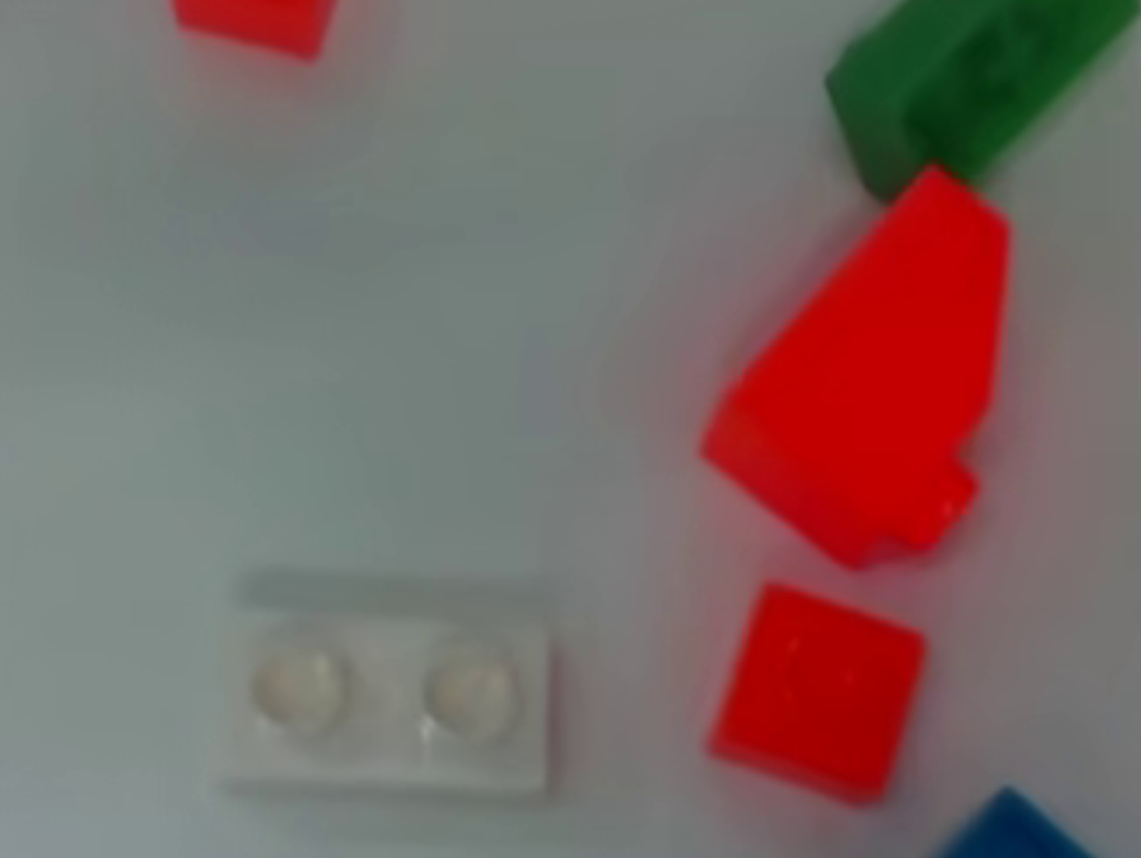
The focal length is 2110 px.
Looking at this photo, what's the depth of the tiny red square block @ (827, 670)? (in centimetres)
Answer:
20 centimetres.
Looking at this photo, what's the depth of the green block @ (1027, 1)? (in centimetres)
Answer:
20 centimetres.
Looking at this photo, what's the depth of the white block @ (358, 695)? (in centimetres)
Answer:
20 centimetres.
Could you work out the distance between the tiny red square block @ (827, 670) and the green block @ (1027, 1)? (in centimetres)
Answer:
7 centimetres.
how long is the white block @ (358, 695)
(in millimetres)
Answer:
30 millimetres.
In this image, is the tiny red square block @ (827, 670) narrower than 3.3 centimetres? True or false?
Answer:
True.
